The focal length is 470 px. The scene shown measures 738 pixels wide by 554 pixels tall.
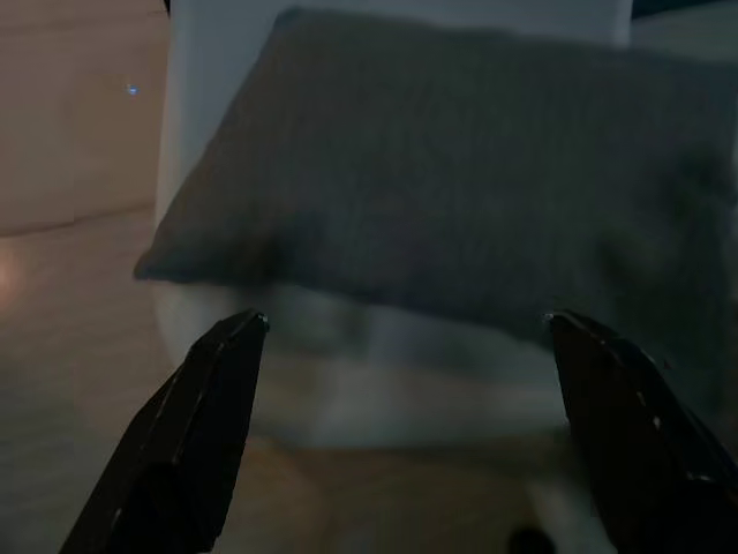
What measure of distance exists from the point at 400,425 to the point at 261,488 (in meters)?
0.477

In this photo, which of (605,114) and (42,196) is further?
(42,196)

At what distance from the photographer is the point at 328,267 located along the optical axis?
297 millimetres

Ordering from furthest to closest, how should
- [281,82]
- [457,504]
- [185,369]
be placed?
1. [457,504]
2. [281,82]
3. [185,369]

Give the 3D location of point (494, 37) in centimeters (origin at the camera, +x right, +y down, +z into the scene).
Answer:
(9.2, -18.0, 35.4)

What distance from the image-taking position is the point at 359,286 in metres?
0.299

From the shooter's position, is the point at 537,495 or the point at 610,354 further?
the point at 537,495

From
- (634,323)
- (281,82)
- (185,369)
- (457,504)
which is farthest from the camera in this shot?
(457,504)

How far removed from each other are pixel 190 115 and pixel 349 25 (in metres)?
0.147

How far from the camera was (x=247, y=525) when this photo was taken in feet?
2.308

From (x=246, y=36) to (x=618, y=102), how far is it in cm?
30.2

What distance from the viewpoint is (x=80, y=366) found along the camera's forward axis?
0.797m

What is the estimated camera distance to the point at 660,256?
29.6cm

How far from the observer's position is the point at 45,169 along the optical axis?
0.875 meters

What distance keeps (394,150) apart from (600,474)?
25.0 centimetres

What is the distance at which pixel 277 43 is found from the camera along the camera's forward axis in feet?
1.224

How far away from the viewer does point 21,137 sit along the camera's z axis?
894mm

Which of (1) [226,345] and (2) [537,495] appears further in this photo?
(2) [537,495]

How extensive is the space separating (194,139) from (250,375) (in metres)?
0.320

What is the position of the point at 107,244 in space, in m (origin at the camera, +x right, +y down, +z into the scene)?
(-0.475, -0.056, 0.839)

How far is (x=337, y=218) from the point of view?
295 millimetres

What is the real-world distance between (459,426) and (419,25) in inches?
12.33

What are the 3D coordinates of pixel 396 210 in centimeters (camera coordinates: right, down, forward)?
(1.4, -4.1, 29.5)
